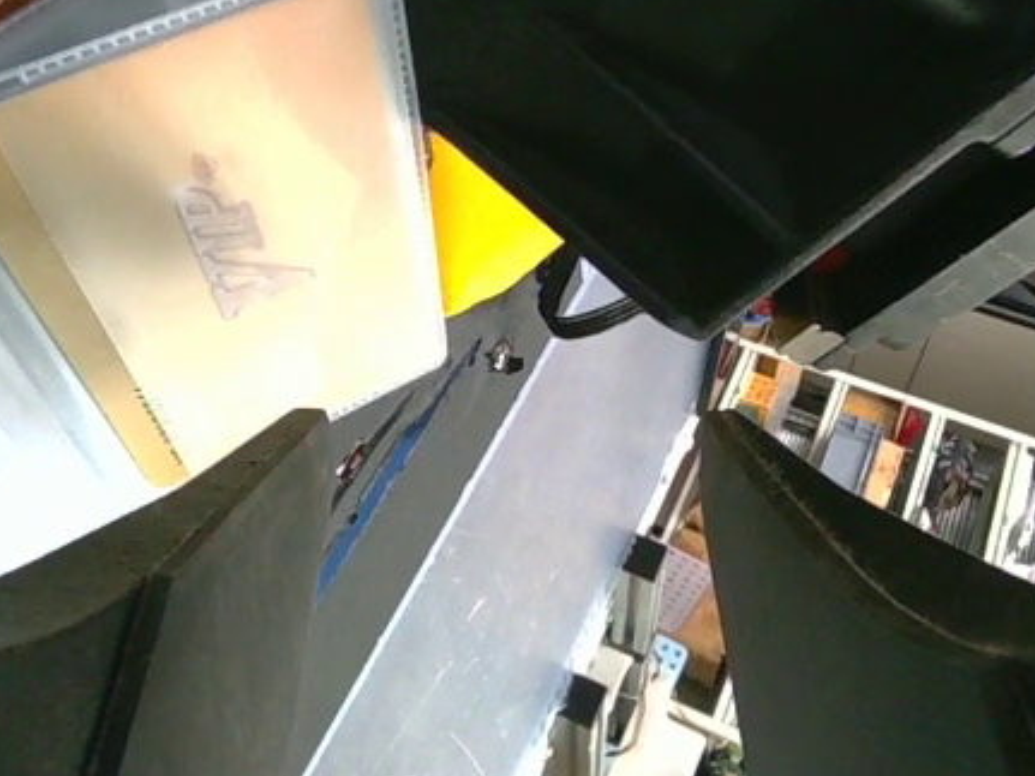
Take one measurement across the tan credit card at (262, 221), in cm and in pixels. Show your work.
Physical span ≈ 5.6 cm
Edge pixels: (38, 311), (415, 161)
Span in pixels = √((415 − 38)² + (311 − 161)²) = 406 px
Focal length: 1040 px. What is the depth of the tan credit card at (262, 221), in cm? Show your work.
Depth = focal length × physical span ÷ span in pixels = 1040 × 5.6 ÷ 406 = 14.3 cm
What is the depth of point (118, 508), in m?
0.18
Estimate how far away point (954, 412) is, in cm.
431.6
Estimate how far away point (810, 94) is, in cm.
13.9
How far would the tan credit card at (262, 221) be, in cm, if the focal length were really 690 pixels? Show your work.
Depth = focal length × physical span ÷ span in pixels = 690 × 5.6 ÷ 406 = 9.5 cm
